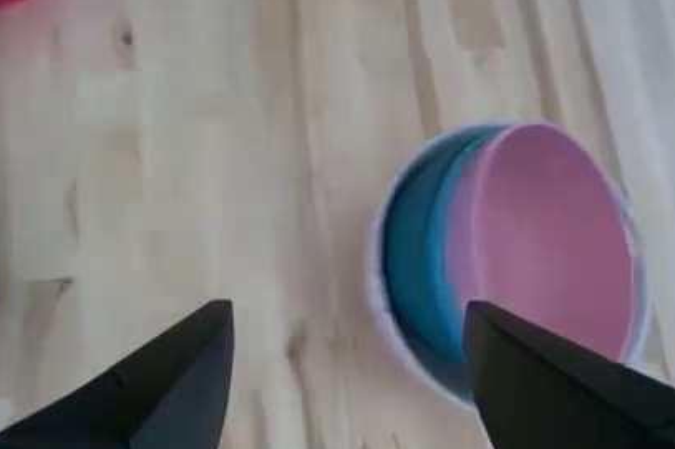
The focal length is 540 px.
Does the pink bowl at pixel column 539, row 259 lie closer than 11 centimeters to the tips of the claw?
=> no
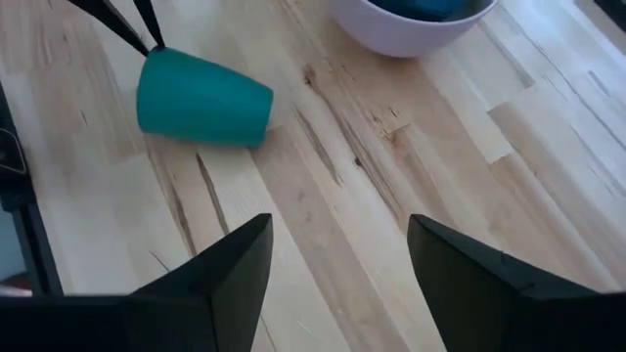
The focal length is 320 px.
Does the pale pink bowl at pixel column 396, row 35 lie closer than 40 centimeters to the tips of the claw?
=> yes
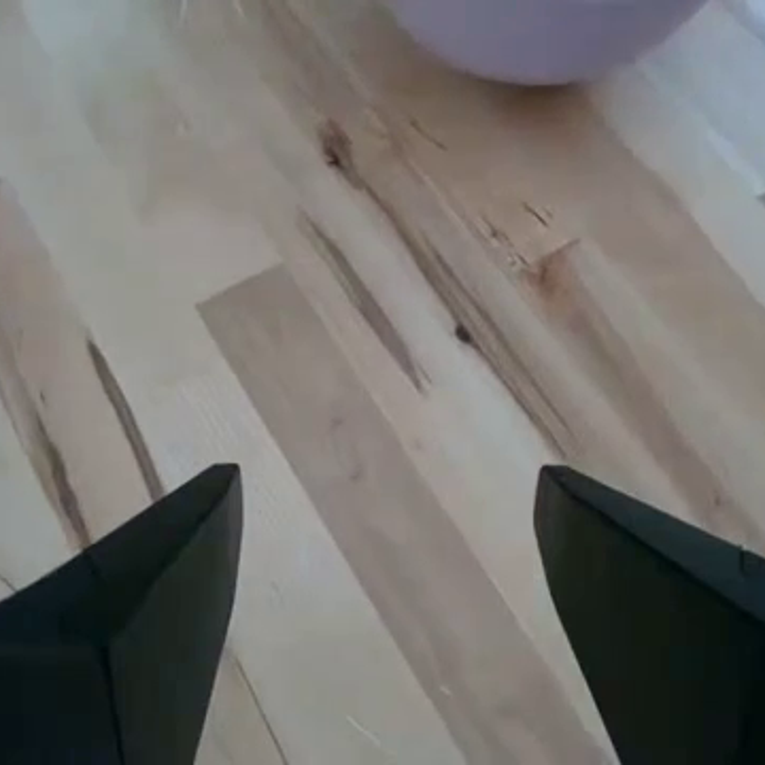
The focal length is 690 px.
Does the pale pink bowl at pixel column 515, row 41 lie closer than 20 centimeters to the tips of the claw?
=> no
